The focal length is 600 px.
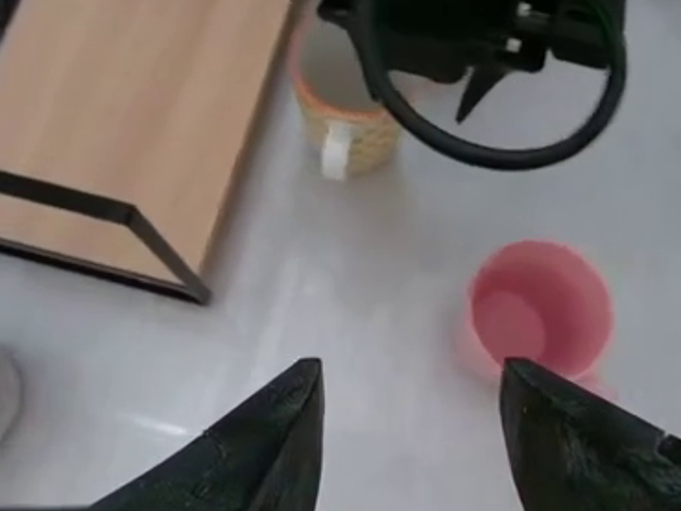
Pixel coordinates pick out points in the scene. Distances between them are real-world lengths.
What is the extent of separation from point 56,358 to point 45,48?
0.228 m

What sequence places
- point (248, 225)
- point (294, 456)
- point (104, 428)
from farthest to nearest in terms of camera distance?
point (248, 225) → point (104, 428) → point (294, 456)

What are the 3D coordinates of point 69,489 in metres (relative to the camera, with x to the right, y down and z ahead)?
(-0.185, 0.160, 0.405)

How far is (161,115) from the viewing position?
1.430 ft

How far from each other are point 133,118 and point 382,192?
19.1cm

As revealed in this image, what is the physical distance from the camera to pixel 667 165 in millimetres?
484

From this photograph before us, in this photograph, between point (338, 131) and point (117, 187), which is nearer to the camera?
point (338, 131)

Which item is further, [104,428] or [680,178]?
[680,178]

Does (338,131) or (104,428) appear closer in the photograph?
(338,131)

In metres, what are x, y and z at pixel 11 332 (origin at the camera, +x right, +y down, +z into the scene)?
(-0.238, 0.056, 0.437)

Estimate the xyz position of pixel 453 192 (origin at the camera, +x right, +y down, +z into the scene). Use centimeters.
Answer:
(8.9, -4.9, 47.4)

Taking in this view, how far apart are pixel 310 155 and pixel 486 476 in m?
0.275

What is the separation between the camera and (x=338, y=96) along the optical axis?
1.370 ft

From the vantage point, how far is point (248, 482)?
6.1cm

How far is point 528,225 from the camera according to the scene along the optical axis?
466 mm

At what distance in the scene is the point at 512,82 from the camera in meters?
0.505

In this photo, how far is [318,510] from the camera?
0.402 m

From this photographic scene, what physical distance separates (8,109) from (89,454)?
0.251 meters

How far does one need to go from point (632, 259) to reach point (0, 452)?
0.484 meters

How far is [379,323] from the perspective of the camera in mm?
441

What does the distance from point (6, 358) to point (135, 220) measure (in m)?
0.211

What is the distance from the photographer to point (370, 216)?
1.531 feet

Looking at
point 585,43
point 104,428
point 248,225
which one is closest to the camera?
point 585,43
